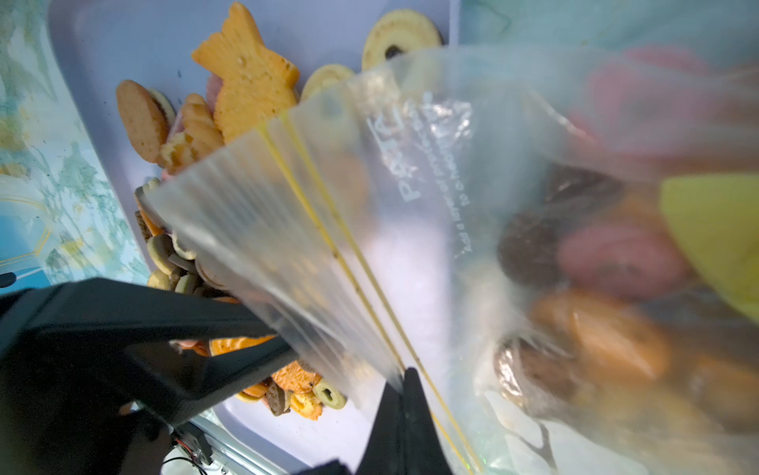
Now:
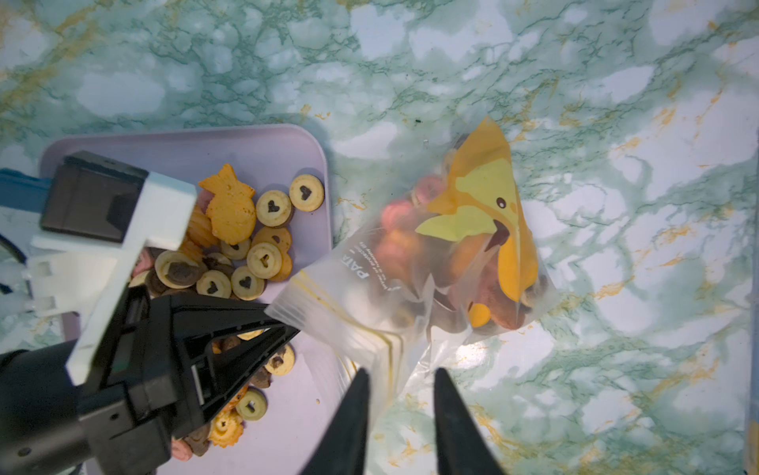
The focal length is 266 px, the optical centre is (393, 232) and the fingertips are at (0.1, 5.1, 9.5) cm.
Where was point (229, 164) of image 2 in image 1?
[240, 6]
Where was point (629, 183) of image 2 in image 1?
out of view
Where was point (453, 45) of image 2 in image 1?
out of view
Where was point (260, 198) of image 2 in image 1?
[306, 85]
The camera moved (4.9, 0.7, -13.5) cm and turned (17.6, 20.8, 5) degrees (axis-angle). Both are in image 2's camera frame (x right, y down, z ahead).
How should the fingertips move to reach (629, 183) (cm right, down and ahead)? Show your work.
Same point in image 1: out of view, so can't triangulate
Depth ≈ 22.8 cm
Right of the camera ≈ 20.3 cm
Down from the camera ≈ -4.0 cm
From the fingertips = (right, down, depth) − fingertips = (20.3, -4.0, 22.8) − (0.1, 5.1, 9.5) = (20.2, -9.1, 13.3) cm
Between the fingers? no
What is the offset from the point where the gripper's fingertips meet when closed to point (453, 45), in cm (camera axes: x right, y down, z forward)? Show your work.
Same point in image 1: out of view, so can't triangulate
Depth ≈ 22.5 cm
Right of the camera ≈ 5.0 cm
Down from the camera ≈ -14.8 cm
From the fingertips = (right, down, depth) − fingertips = (5.0, -14.8, 22.5) − (0.1, 5.1, 9.5) = (4.9, -19.9, 13.0) cm
Between the fingers? no
